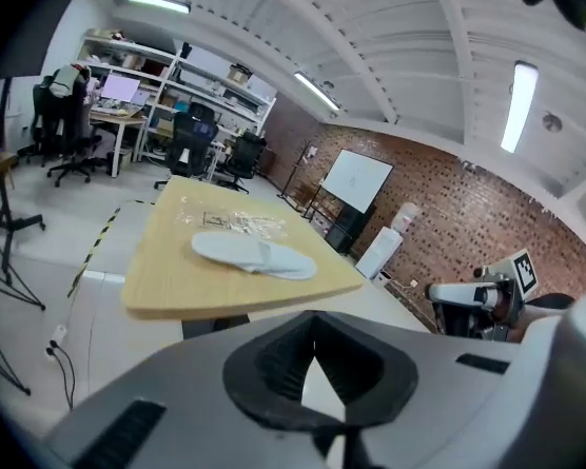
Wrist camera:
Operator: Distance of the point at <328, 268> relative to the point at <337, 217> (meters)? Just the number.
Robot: 2.40
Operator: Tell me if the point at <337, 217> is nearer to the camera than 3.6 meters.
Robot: Yes
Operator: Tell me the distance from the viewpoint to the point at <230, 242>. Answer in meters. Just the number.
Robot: 0.33
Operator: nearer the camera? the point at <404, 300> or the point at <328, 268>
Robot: point at <328, 268>
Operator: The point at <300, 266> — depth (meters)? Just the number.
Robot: 0.39
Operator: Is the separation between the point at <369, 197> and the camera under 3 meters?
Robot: Yes
